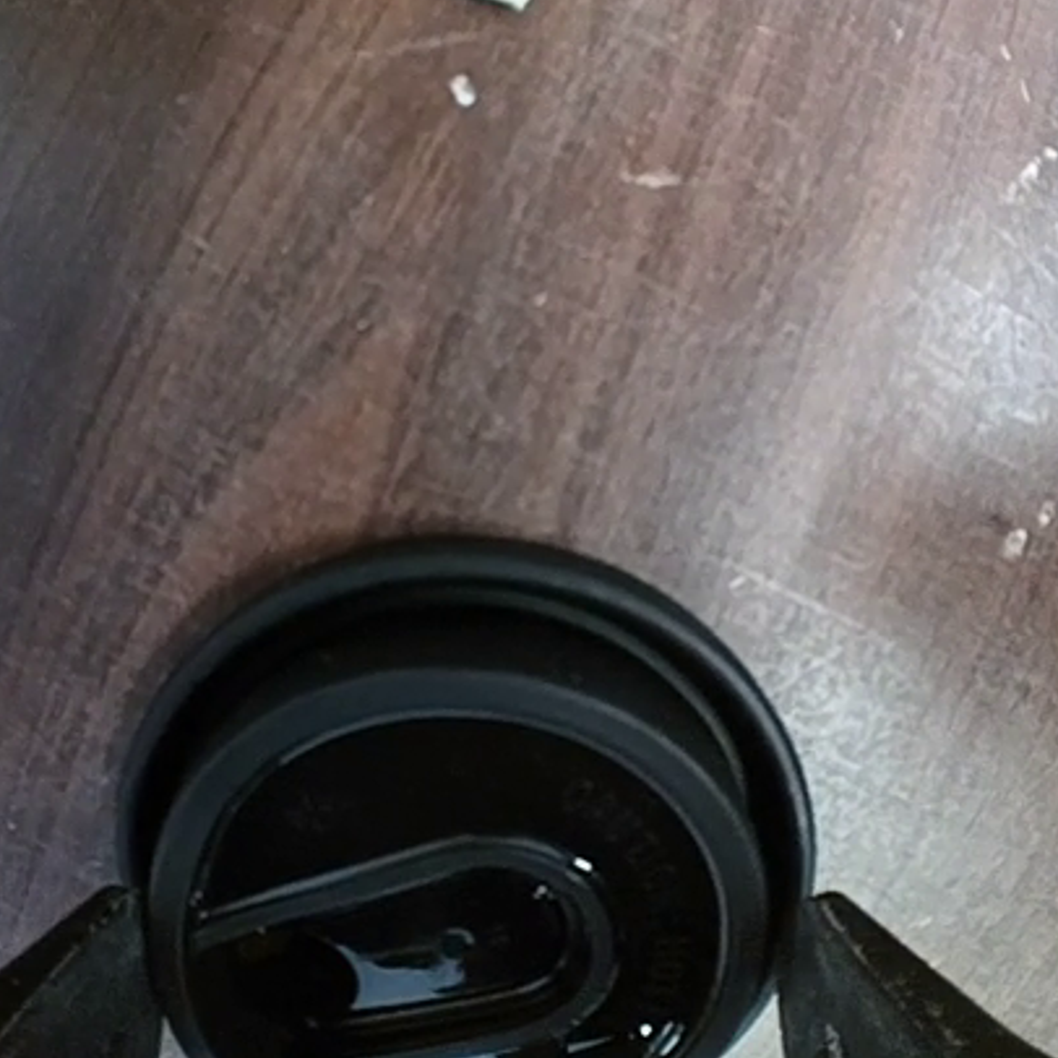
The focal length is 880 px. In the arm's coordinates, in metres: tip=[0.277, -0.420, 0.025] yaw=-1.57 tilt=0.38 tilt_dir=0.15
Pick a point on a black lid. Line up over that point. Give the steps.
Black lid: at (467, 809)
Spot straight below the gripper: (473, 950)
Gap right in the picture ≈ -0.001 m
Gap up in the picture ≈ 0.021 m
Picture right, in the arm's axes = (cos(yaw), sin(yaw)) = (cos(-1.57), sin(-1.57)) = (0.001, -1.000)
Picture up, in the arm's axes = (-sin(yaw), cos(yaw)) = (1.000, 0.001)
Move = gap right × picture right + gap up × picture up = -0.001 × (0.001, -1.000) + 0.021 × (1.000, 0.001) = (0.021, 0.001) m
New position = tip + move = (0.277, -0.420) + (0.021, 0.001) = (0.298, -0.419) m
Distance to move = √(0.021² + 0.001²) = 0.021 m
Lined up to begin with (within 0.02 m)? 0.021 ≥ 0.02, so no
